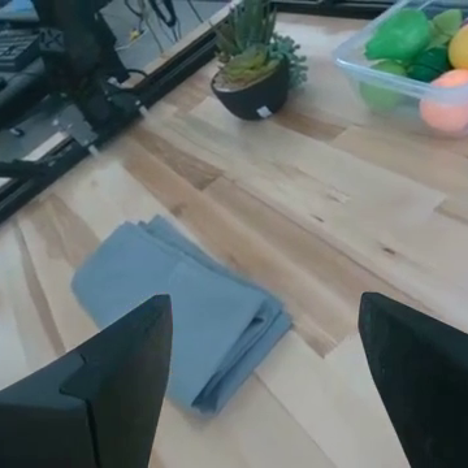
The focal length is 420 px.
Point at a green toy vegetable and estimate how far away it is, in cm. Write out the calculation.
Position in the image: (399, 39)
Edge pixels: (375, 35), (429, 35)
Apparent size = 429 - 375 = 54 px
Real size: about 5.2 cm
Distance from the camera = focal length * real size / apparent size = 420 * 5.2 / 54 = 40.4 cm
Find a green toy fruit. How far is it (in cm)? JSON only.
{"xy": [382, 99], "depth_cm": 44.5}
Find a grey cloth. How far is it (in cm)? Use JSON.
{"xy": [232, 323], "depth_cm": 32.5}
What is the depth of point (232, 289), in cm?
34.8
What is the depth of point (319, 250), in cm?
37.7
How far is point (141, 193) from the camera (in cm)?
56.3
